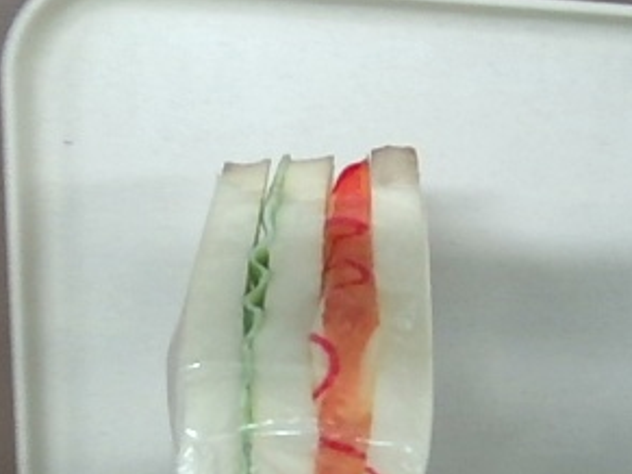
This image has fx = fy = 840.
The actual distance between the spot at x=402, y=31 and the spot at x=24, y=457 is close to 0.19 m.
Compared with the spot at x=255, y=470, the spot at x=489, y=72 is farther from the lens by 0.13 m.
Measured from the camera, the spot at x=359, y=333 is 0.16 m away.
